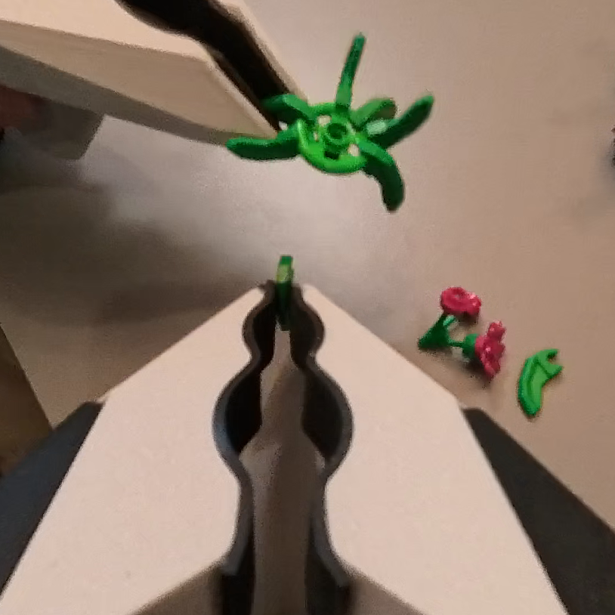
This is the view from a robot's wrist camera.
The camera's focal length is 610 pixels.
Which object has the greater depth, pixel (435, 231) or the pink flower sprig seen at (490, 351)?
That would be pixel (435, 231).
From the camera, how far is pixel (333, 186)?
Approximately 200 millimeters.
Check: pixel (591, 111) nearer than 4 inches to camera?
No.
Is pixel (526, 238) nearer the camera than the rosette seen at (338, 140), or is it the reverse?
That's the rosette seen at (338, 140).
